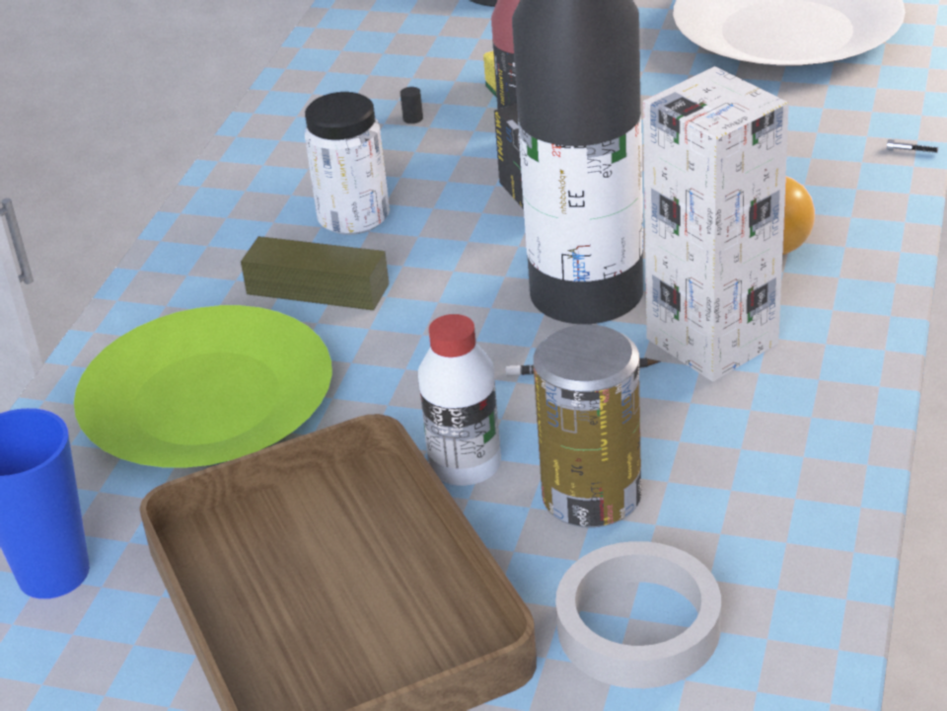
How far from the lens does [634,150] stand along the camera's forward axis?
4.081ft

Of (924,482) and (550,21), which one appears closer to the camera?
(550,21)

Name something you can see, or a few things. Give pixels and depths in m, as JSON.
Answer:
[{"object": "tray", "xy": [337, 579], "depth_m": 1.113}, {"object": "plate", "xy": [788, 28], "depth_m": 1.649}]

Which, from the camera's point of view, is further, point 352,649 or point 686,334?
point 686,334

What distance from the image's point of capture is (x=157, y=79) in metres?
3.428

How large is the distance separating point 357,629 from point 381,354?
281 millimetres

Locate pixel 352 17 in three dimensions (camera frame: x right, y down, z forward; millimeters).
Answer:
(-121, -337, 1742)

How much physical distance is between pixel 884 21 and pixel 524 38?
1.845ft

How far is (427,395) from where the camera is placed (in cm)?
114.3

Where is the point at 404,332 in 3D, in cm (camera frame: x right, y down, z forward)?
(-5.2, -1.8, 132.1)

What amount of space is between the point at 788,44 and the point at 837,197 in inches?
10.06

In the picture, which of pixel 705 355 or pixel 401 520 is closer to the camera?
pixel 401 520

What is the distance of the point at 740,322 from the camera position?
123.3 centimetres

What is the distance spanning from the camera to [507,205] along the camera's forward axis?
1.449 metres

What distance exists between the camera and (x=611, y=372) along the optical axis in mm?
1068

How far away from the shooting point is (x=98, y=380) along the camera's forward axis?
1.276 m

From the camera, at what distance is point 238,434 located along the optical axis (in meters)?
1.232

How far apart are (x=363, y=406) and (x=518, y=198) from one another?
0.912ft
